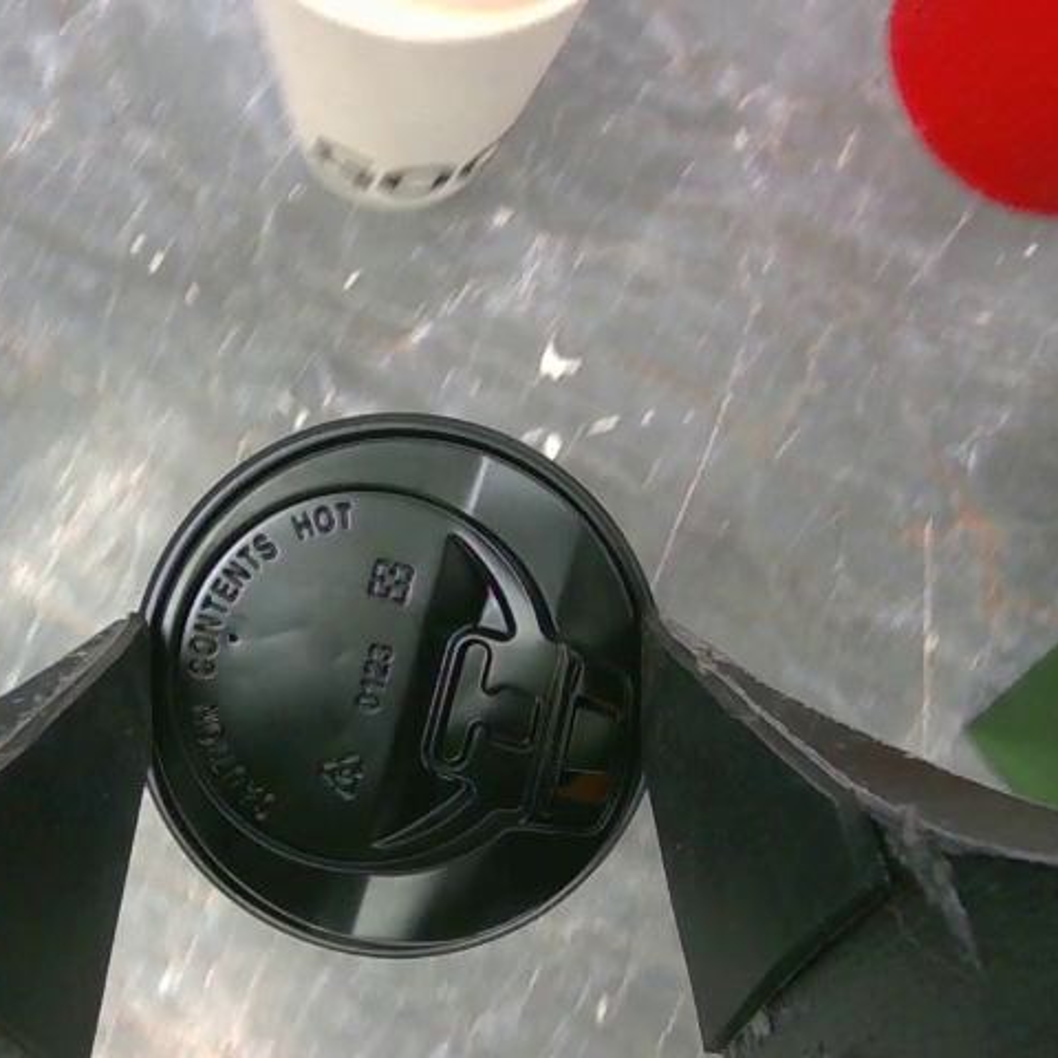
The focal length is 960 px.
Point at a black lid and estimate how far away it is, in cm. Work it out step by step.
Pixel: (395, 596)
Endpoints: (397, 417), (397, 953)
Size in the image = 953 - 417 = 536 px
Actual size ~ 8.2 cm
Depth = focal length * actual size / size in the image = 960 * 8.2 / 536 = 14.7 cm
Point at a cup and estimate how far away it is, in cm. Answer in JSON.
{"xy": [408, 76], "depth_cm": 18.6}
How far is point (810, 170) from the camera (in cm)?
29.0
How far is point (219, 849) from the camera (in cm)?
14.3
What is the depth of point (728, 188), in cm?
28.7
